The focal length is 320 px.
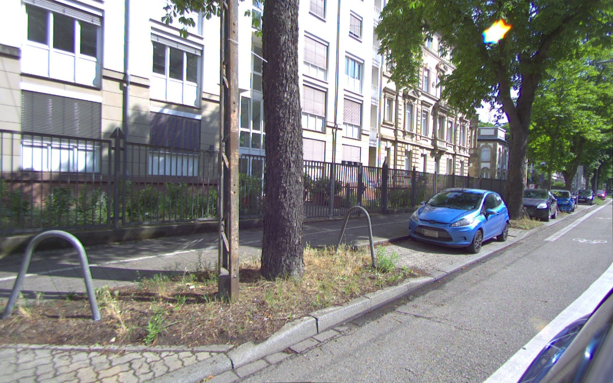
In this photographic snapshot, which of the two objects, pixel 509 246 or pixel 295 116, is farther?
pixel 509 246

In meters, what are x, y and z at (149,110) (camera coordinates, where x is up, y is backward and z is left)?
(2.92, -12.45, 6.00)

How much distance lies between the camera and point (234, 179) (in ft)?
11.4

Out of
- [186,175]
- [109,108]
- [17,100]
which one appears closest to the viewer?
[17,100]

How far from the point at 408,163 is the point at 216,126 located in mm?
18383

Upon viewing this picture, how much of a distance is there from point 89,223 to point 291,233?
443cm

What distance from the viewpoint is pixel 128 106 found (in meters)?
11.8

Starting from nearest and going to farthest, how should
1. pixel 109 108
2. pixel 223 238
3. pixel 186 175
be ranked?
pixel 223 238 → pixel 109 108 → pixel 186 175

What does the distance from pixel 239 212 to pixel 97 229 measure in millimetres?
4490

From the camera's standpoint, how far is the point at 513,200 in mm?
12513

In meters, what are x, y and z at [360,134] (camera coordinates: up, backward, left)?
(3.60, -22.32, -4.09)

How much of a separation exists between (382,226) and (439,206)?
6.70ft

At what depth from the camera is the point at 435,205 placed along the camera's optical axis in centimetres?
827

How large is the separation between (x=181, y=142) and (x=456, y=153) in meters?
30.0

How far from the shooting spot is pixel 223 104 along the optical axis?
358cm

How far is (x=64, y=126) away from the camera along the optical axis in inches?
417

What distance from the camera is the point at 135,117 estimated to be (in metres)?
12.1

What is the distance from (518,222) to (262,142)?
1343 centimetres

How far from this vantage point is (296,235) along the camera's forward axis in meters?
7.84

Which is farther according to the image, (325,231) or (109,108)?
(109,108)

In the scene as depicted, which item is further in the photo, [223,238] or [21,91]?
[21,91]

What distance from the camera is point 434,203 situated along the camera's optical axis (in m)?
8.80

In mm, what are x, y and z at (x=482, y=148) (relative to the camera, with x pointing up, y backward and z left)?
(5405, -45497, -25832)
